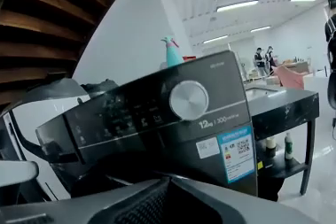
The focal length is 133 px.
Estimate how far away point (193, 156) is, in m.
0.247
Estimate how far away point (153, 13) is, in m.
1.487
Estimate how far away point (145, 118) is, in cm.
24.2
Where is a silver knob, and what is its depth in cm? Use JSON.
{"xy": [189, 99], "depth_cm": 21.4}
